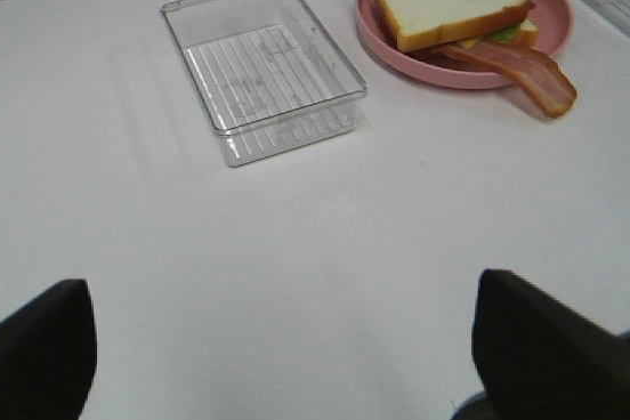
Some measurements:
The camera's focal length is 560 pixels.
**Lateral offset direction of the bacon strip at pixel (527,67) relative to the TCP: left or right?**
right

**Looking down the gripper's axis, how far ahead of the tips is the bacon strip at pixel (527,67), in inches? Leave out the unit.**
15.1

